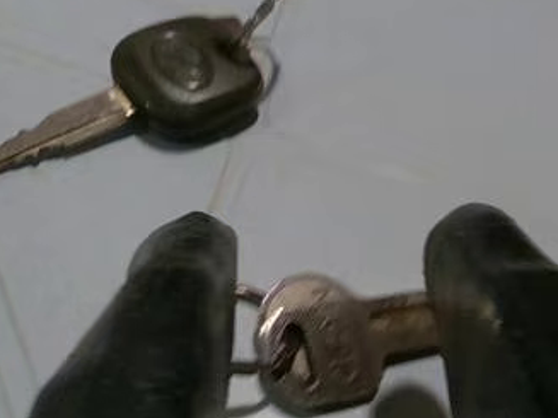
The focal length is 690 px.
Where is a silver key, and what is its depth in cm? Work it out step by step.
Pixel: (328, 338)
Edges: (331, 279), (352, 407)
Span in pixels = sqrt((352 - 331)**2 + (407 - 279)**2) = 130 px
Physical span ~ 2.5 cm
Distance from the camera = focal length * physical span / span in pixels = 690 * 2.5 / 130 = 13.3 cm
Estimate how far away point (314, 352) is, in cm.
12.2
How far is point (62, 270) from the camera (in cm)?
13.2
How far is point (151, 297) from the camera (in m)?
0.08
